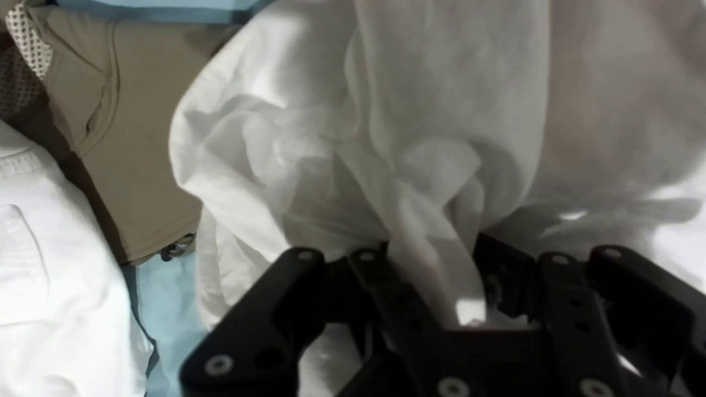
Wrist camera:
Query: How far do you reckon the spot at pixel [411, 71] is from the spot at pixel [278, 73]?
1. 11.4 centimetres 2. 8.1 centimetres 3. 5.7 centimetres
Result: 3. 5.7 centimetres
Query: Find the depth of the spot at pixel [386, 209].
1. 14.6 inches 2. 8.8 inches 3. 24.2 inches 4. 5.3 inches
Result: 4. 5.3 inches
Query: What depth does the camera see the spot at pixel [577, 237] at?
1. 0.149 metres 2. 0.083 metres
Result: 1. 0.149 metres
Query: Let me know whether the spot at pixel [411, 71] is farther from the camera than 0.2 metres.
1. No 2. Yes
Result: 1. No
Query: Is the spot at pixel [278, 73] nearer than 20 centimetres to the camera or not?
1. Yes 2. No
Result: 1. Yes
